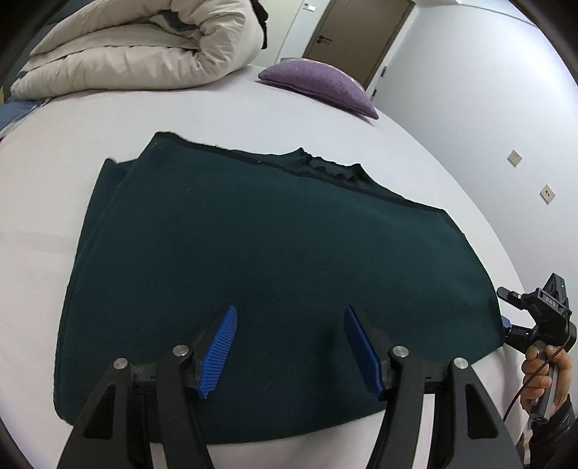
What is the depth value of point (159, 206)? A rough figure will do. -> Approximately 15 cm.
Depth to point (387, 221), please. A rough figure will do. -> The depth is 23 cm.
Give the depth of point (285, 144) relative to the camera. A rough figure will do. -> 31 cm.
Please report the distance between the lens and point (298, 283). A rough figure will do. -> The depth is 15 cm.
